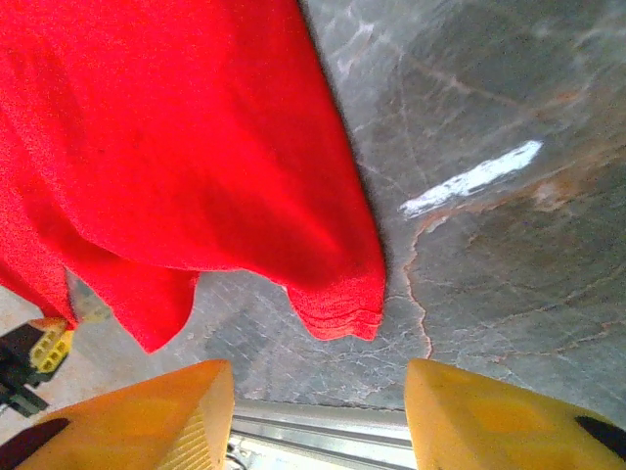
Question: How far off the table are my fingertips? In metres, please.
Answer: Roughly 0.034 metres

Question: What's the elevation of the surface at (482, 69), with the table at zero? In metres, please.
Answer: Roughly 0.000 metres

